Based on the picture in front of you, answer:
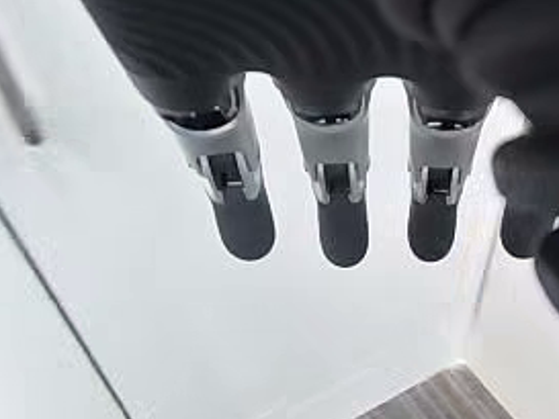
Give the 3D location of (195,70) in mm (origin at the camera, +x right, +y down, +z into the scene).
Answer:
(-12, -21, 104)

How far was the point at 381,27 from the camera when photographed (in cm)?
8.7

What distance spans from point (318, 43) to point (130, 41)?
28 mm

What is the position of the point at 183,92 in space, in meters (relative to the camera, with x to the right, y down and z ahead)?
(-0.015, -0.019, 0.115)

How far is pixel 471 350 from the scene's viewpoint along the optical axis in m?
0.774

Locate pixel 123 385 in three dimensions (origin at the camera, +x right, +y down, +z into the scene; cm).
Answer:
(-12.6, 14.8, 55.4)

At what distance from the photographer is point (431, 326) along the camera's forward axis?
0.710 m

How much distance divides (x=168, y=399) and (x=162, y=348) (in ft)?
0.249

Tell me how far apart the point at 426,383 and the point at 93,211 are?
521mm

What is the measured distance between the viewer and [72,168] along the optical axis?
43.4 centimetres

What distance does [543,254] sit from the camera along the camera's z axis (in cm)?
6.9

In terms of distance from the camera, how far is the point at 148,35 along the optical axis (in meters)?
0.099

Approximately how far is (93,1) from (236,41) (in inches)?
0.74

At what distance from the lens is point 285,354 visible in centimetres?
62.2

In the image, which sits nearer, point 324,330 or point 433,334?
point 324,330

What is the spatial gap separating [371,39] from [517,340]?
0.641 meters

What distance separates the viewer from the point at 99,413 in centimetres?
56.6

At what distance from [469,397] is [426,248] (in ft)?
2.213

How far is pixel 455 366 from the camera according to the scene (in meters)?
0.807
